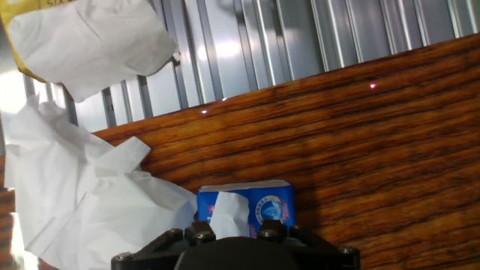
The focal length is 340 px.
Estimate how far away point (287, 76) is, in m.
0.376
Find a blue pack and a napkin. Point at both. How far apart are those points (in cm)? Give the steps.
Blue pack: pixel (268, 194), depth ≈ 32.1 cm
Napkin: pixel (88, 42), depth ≈ 31.3 cm
Difference in the image plane ≈ 21.9 cm
Depth difference = 32.1 - 31.3 = 0.8 cm
Straight-line distance = sqrt(difference in the image plane^2 + depth difference^2) = sqrt(21.9^2 + 0.8^2) = 21.9 cm
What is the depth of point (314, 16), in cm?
38.2
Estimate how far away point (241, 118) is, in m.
0.371
